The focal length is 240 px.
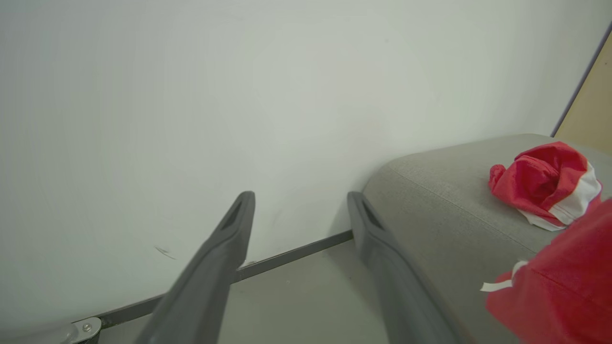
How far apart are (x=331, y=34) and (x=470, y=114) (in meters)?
0.63

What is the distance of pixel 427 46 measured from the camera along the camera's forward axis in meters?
0.58

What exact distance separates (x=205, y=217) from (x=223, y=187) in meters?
0.08

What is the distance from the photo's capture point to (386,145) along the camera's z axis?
675 mm

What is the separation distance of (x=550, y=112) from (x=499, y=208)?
4.025 feet

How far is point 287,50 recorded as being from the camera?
17.00 inches

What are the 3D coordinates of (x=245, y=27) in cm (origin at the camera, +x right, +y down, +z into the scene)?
(-10.0, -23.1, 38.4)

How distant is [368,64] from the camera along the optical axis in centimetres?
52.5

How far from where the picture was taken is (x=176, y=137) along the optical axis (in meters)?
0.41

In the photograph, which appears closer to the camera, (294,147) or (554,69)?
(294,147)

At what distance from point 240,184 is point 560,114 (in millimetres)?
1752

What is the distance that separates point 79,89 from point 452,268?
27.24 inches

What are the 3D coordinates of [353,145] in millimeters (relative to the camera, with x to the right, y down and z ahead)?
(123, -56, 615)

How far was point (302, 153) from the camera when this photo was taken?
0.55 meters

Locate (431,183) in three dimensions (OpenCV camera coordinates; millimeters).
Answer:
(275, 36, 515)

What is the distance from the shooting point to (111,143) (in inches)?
14.33

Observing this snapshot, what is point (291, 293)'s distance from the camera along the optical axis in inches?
24.48

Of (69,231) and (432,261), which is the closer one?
(69,231)

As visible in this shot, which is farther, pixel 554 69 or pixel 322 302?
pixel 554 69

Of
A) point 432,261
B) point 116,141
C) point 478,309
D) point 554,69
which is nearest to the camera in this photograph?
point 116,141

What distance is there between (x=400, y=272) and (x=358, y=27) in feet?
1.71

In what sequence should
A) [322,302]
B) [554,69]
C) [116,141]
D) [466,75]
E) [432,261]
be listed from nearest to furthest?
[116,141]
[432,261]
[322,302]
[466,75]
[554,69]

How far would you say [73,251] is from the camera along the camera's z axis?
40.2cm
